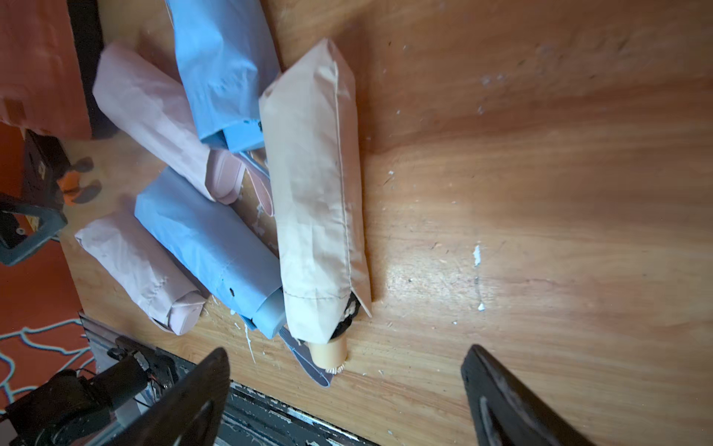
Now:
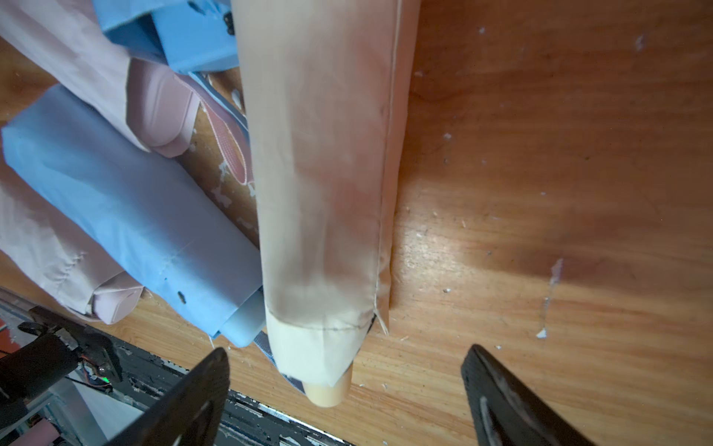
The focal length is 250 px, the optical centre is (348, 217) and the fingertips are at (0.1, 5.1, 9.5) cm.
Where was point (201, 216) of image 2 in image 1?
[245, 240]
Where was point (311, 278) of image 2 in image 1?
[306, 264]
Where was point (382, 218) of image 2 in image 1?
[347, 224]
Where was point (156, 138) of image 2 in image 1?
[219, 193]
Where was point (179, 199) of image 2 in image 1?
[231, 229]
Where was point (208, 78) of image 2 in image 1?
[250, 153]
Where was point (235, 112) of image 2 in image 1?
[265, 172]
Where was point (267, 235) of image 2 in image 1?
[281, 238]
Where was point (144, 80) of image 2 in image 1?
[215, 159]
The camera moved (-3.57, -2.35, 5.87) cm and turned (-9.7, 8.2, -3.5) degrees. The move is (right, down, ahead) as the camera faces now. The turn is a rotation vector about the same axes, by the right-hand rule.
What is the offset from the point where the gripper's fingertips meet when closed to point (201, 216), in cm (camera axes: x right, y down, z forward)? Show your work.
Same point in image 1: (245, 240)
Lens distortion: small, but non-square pixels can throw off triangulation
Depth ≈ 14.8 cm
Right of the camera = (x - centre x) × depth / focal length = (201 - 348) × 14.8 / 250 = -8.7 cm
Down from the camera = (y - centre y) × depth / focal length = (216 - 217) × 14.8 / 250 = -0.1 cm
Offset = (right, down, depth) - fingertips = (-8.7, -0.1, 14.8) - (0.1, 5.1, 9.5) = (-8.8, -5.2, 5.3) cm
Between the fingers? no
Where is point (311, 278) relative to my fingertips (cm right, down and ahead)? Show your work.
Same point in image 1: (306, 264)
Lens distortion: small
Corrected for the turn = (306, 264) rotated by (9.7, -8.2, 3.5) degrees = (267, 218)
Parallax in y = 218 - 278 = -60 px
Pixels from centre = 218 - 217 = 1 px
Depth = (focal length × move down - pixels from centre × move ahead) / parallax = (250 × (-2.35) - 1 × 5.87) / (-60) = (-587.5 - 5.87) / (-60) = -593.37 / (-60) = 9.9 cm
Right of the camera = (x - centre x) × depth / focal length = (311 - 348) × 9.9 / 250 = -1.5 cm
Down from the camera = (y - centre y) × depth / focal length = (278 - 217) × 9.9 / 250 = 2.4 cm
Offset = (right, down, depth) - fingertips = (-1.5, 2.4, 9.9) - (0.1, 5.1, 9.5) = (-1.6, -2.7, 0.4) cm
Between the fingers? no
